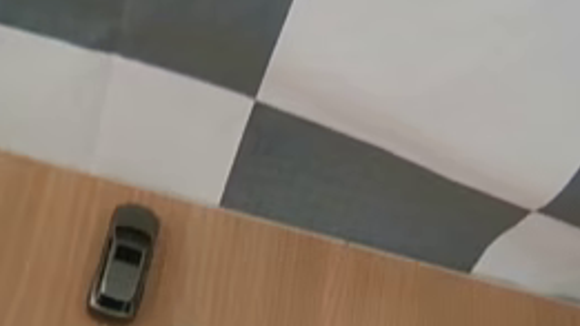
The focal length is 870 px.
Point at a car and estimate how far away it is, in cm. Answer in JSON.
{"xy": [116, 296], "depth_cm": 43.4}
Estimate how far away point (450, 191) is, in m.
0.462
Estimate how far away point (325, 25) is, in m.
0.402
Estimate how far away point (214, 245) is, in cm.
48.7
